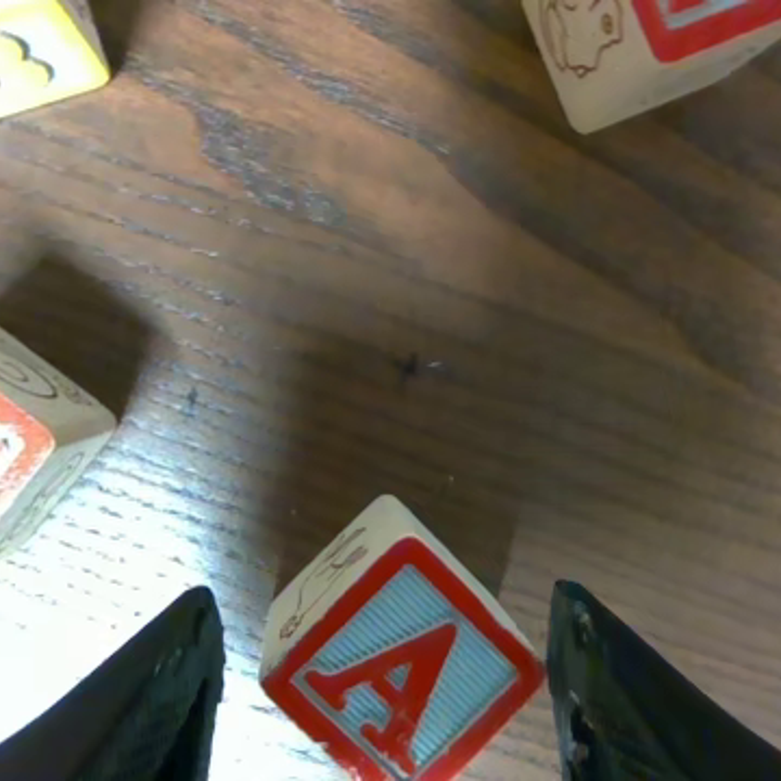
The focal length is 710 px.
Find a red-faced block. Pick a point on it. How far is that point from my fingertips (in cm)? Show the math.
Where the fingertips would meet: at (369, 646), depth ~ 9.5 cm
Red-faced block: at (400, 658), depth ~ 9.6 cm
Forward = object depth - fingertip depth = 9.6 - 9.5 = 0.1 cm
Right of the fingertips ~ 0.4 cm
Down from the fingertips ~ 0.2 cm
Distance = sqrt(forward**2 + right**2 + down**2) = sqrt(0.1**2 + 0.4**2 + 0.2**2) = 0.5 cm
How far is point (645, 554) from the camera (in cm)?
12.9
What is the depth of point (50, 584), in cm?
12.0
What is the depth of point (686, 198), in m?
0.127
